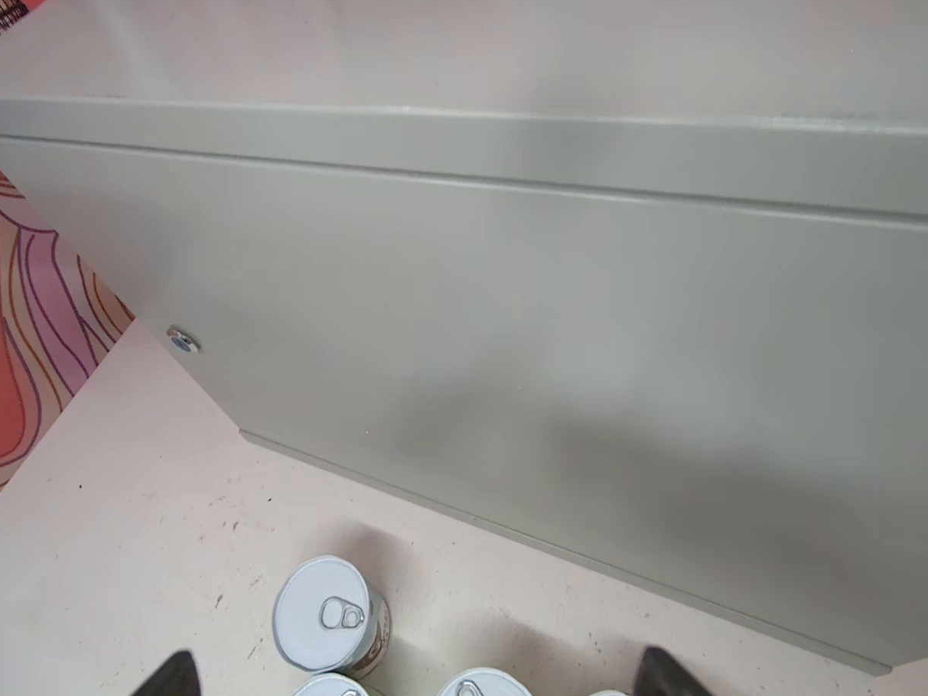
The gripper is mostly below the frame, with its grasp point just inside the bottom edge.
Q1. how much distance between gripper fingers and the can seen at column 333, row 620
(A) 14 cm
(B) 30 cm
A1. B

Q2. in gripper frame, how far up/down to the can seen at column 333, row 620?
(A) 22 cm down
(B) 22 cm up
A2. A

